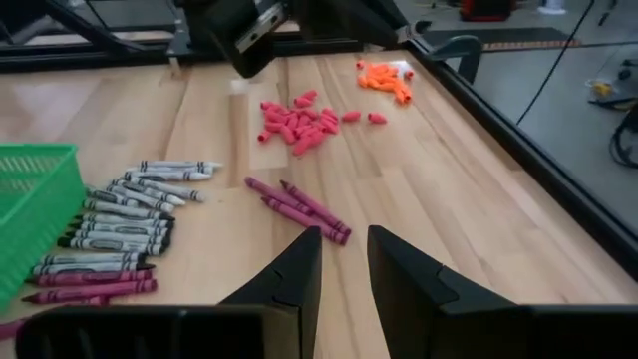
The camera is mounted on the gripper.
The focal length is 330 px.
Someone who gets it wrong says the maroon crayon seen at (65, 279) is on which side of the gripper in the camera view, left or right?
right
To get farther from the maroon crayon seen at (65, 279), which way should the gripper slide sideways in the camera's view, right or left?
right
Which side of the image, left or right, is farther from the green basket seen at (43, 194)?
right
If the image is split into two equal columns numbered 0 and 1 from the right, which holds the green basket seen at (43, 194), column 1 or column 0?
column 1
